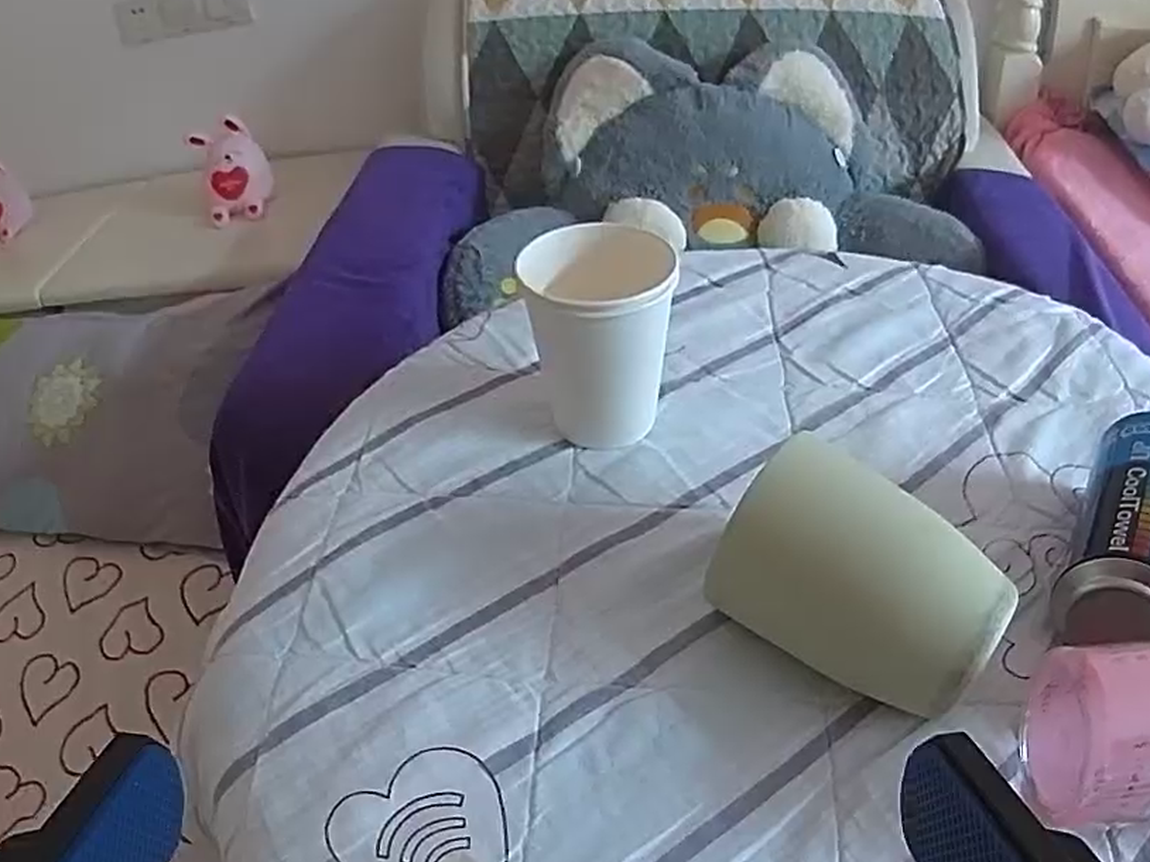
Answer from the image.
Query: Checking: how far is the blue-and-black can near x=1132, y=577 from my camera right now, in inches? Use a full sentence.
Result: The camera is separated from the blue-and-black can near x=1132, y=577 by 10.9 inches.
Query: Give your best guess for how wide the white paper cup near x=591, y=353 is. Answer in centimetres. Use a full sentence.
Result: From the image, the width of the white paper cup near x=591, y=353 is estimated at 6.1 centimetres.
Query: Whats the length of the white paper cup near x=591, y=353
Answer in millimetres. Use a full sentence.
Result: Lengthwise, the white paper cup near x=591, y=353 comes in at around 109 millimetres.
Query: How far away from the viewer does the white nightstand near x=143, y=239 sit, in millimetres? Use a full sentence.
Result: The estimated depth of the white nightstand near x=143, y=239 from the camera is 1236 millimetres.
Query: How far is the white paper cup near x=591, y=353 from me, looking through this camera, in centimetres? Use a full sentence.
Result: In this image, the depth of the white paper cup near x=591, y=353 is roughly 38.5 centimetres.
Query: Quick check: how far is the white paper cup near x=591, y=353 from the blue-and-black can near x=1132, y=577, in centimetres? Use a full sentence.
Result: The 3D distance between the white paper cup near x=591, y=353 and the blue-and-black can near x=1132, y=577 comes to 25.0 centimetres.
